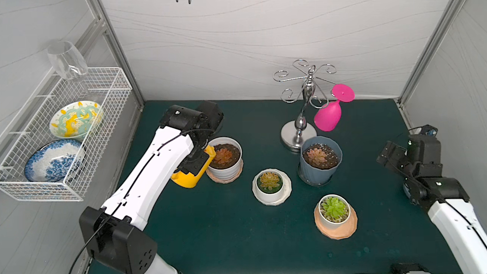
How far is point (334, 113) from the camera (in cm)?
95.5
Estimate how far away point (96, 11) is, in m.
0.918
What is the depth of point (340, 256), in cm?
82.6
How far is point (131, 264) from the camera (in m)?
0.427
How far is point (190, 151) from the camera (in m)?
0.541
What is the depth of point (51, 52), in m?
0.647
